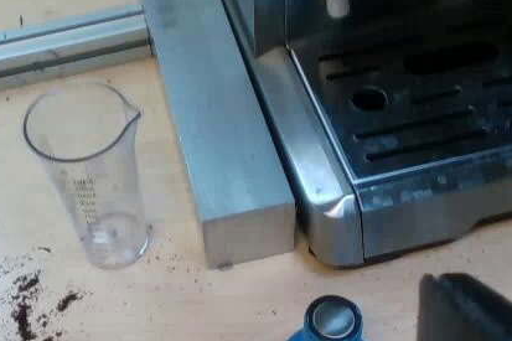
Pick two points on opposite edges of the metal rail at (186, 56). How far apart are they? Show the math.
True size ≈ 5.0 cm
Edges: (159, 64), (237, 44)
Apparent size = √((237 - 159)² + (64 - 44)²) = 81 px
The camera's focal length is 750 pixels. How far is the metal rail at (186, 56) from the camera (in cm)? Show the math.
Depth = focal length × true size / apparent size = 750 × 5.0 / 81 = 46.3 cm
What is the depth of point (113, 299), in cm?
42.2
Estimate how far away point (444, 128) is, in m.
0.404
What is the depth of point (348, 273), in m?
0.419
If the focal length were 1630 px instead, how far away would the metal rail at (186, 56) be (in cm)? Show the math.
Depth = focal length × true size / apparent size = 1630 × 5.0 / 81 = 100.6 cm
